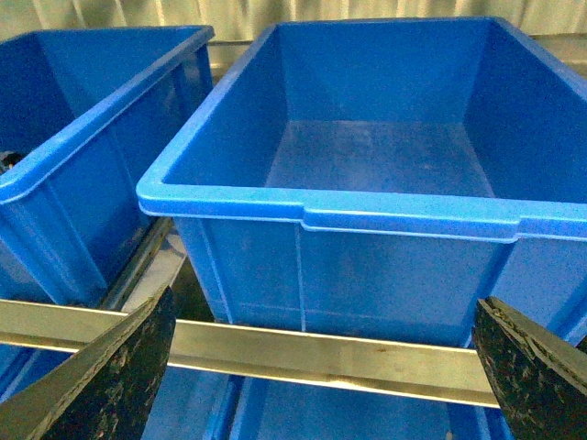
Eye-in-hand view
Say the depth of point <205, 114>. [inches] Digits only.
12.9
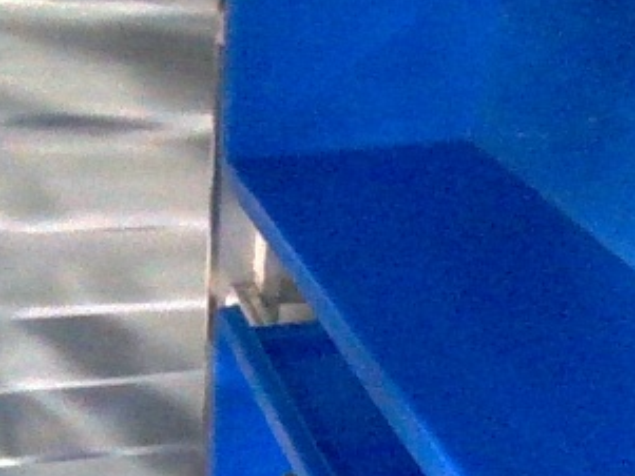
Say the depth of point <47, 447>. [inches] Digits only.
49.2
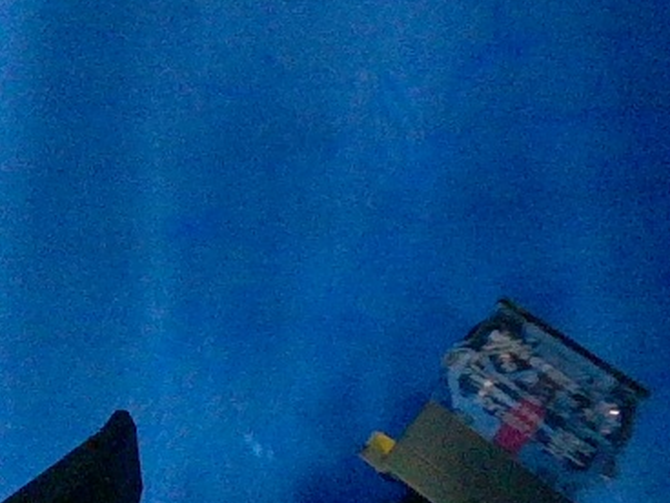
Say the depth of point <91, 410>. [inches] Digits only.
7.0
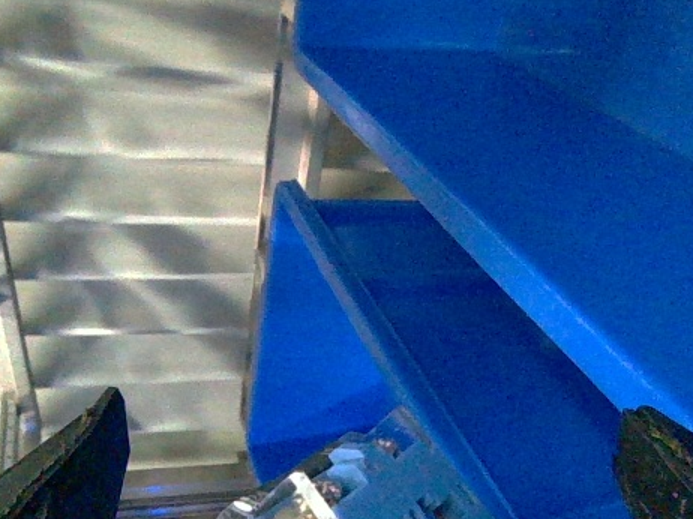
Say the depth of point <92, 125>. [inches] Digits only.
38.2
